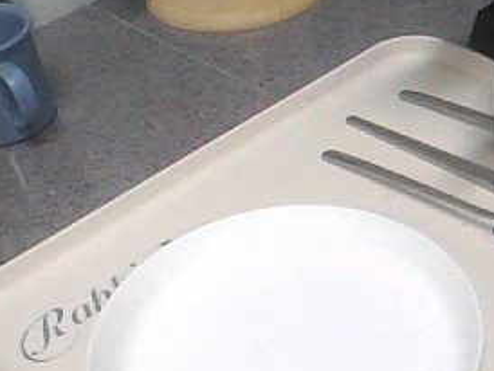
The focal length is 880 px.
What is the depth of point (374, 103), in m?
0.579
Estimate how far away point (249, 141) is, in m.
0.560
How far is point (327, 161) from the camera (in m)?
0.538
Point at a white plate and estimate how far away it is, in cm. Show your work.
Pixel: (289, 348)
Edge pixels: (89, 355), (480, 355)
Size in pixels = 480 - 89 = 391 px
Physical size ≈ 18.4 cm
Distance from the camera = focal length * physical size / size in pixels = 880 * 18.4 / 391 = 41.4 cm
